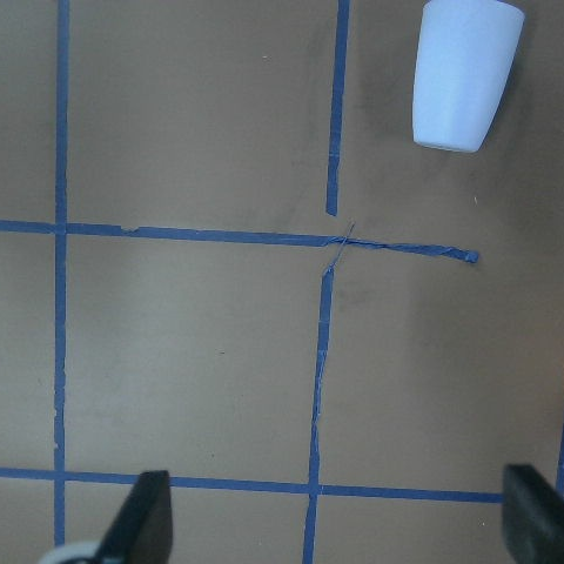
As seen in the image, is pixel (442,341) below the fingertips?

No.

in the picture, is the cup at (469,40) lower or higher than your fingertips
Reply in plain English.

In the picture, the cup at (469,40) appears higher than the fingertips.

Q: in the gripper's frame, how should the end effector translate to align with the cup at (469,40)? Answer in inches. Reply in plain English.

The planar move that aligns the end effector with the cup at (469,40) is 4.6 in to the right and 8.3 in up.

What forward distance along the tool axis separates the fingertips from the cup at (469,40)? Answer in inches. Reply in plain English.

Moving straight along its axis, the tool tip reaches the level of the cup at (469,40) after 10.5 in.

